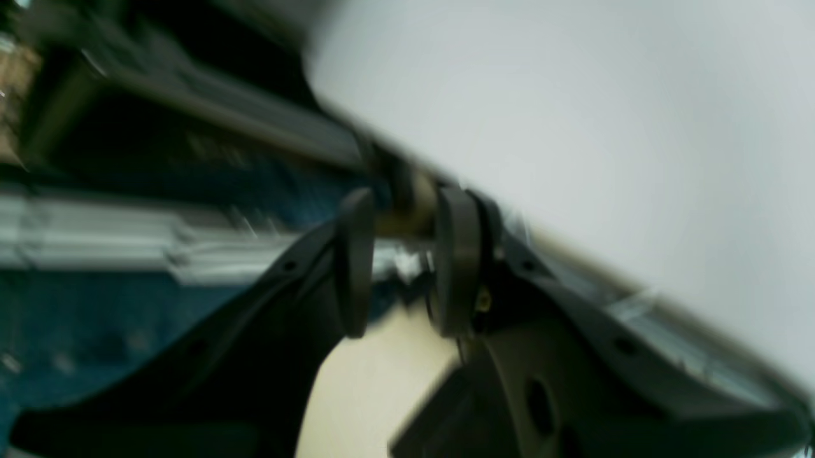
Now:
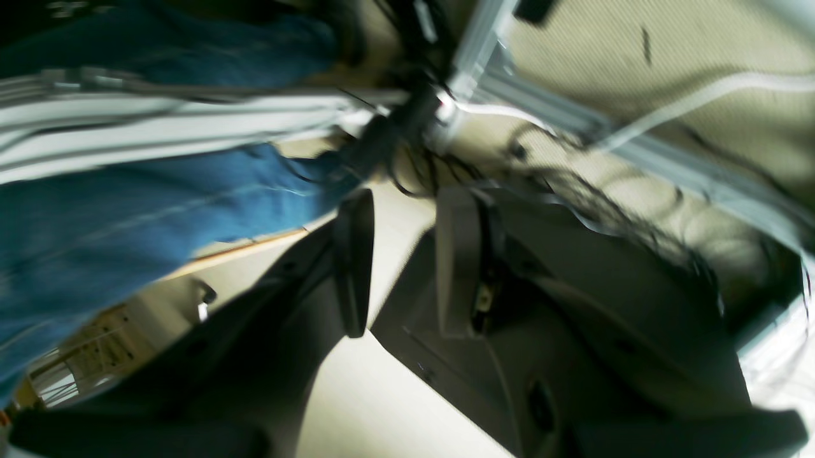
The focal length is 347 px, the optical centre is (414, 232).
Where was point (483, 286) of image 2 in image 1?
on the gripper
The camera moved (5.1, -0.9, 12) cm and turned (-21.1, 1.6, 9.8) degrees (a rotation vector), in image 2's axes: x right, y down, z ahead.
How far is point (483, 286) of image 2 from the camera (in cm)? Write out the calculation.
In image 1: it moves with the camera, so can't triangulate
Estimated depth: about 8.9 cm
